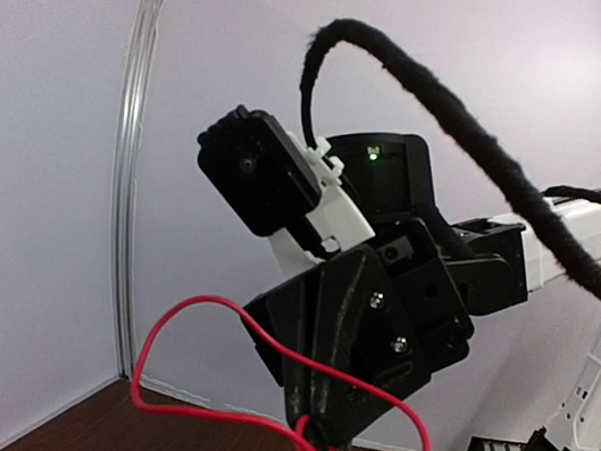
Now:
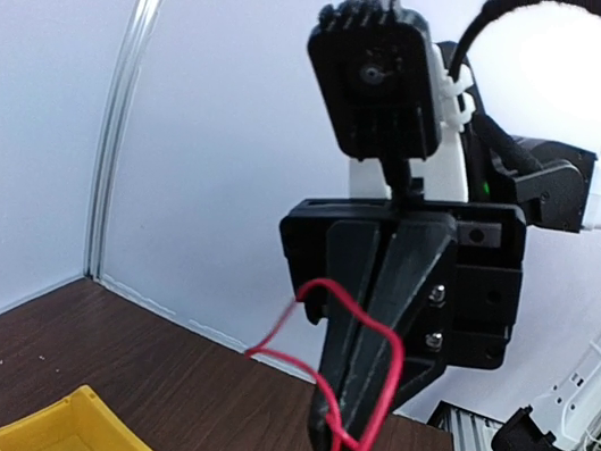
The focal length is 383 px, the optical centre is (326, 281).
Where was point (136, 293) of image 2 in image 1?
[171, 386]
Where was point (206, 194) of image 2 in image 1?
[217, 288]
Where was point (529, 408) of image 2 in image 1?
[543, 429]
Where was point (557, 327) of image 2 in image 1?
[569, 342]
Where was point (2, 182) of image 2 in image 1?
[31, 303]
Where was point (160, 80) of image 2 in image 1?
[156, 189]
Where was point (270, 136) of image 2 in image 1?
hidden
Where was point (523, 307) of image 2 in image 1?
[530, 331]
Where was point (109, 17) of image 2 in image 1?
[98, 139]
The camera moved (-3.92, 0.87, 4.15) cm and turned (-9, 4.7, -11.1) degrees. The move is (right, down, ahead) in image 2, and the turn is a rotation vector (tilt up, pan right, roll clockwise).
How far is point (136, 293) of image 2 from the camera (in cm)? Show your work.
Match in image 1: (171, 386)
Lens distortion: too large to triangulate
Estimated depth ≈ 67.0 cm
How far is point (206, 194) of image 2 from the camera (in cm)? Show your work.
Match in image 1: (217, 288)
Lens distortion: too large to triangulate
Estimated depth ≈ 58.9 cm
